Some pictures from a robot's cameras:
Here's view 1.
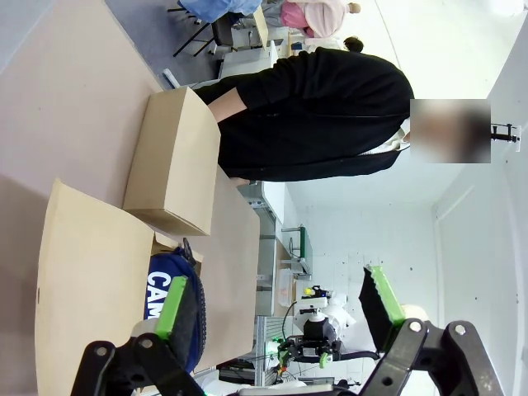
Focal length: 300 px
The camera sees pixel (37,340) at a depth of 0.187 meters.
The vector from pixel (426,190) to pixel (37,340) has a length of 3.955 meters.
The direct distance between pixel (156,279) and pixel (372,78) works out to 0.691 meters.
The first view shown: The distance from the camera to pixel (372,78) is 0.705 meters.
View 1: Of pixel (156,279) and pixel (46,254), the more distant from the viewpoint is pixel (156,279).
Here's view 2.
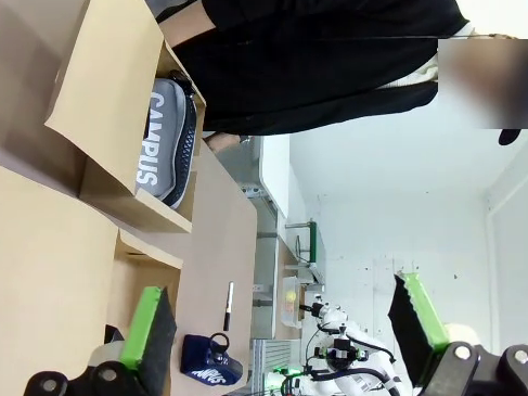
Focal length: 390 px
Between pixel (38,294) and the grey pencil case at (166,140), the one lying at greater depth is the grey pencil case at (166,140).
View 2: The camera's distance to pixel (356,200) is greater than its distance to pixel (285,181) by 2.030 meters.
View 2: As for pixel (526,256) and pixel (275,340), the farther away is pixel (526,256).
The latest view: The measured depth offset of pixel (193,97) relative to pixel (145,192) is 0.201 meters.
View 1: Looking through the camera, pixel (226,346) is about 0.883 meters away.
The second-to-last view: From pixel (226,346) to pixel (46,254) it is 0.789 meters.
